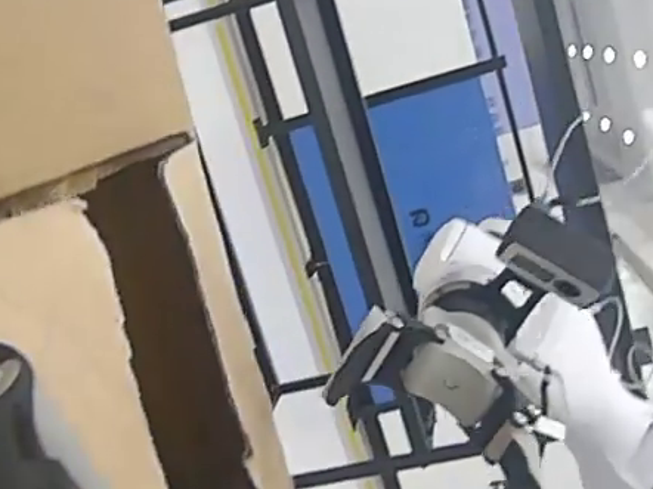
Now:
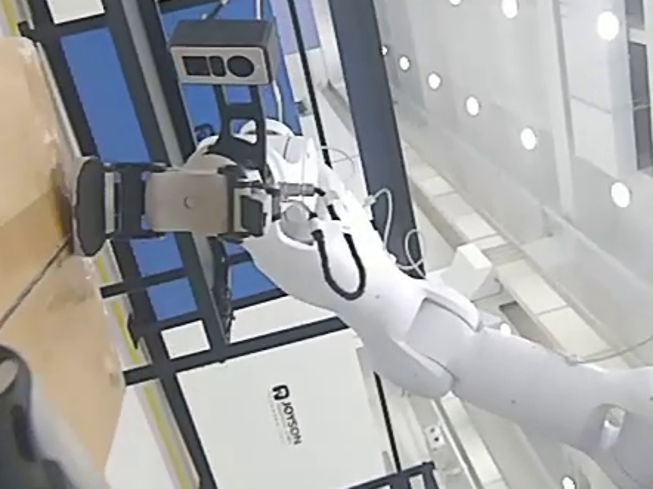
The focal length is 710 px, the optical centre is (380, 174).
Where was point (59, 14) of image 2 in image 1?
[286, 110]
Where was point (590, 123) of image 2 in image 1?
out of view
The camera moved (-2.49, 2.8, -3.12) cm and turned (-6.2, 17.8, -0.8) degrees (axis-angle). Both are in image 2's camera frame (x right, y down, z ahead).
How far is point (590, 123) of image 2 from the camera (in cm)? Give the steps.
Match in image 1: out of view, so can't triangulate
Depth by eye ~ 586.5 cm
